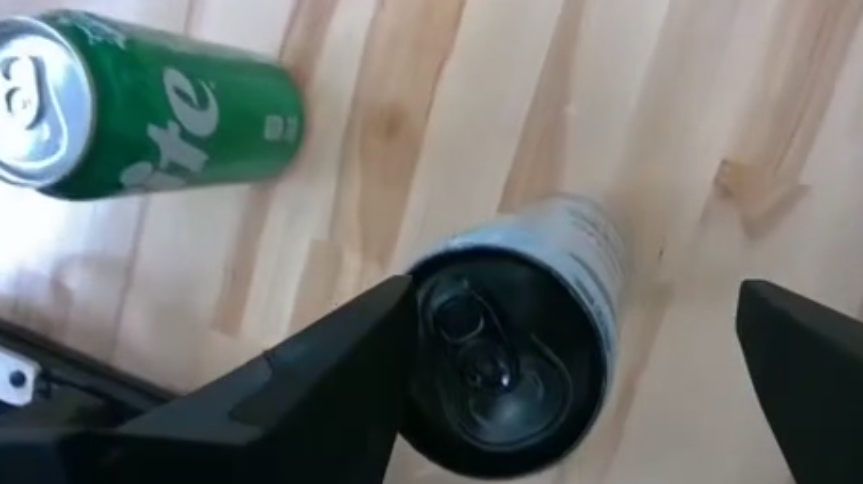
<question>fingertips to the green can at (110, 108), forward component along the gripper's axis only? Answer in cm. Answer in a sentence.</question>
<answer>The forward distance from the fingertips along the tool axis to the green can at (110, 108) is 9.4 centimeters.</answer>
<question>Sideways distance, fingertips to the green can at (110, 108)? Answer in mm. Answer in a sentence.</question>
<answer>Compared with the fingertips, the green can at (110, 108) sits off to the side by 142 millimeters left.</answer>
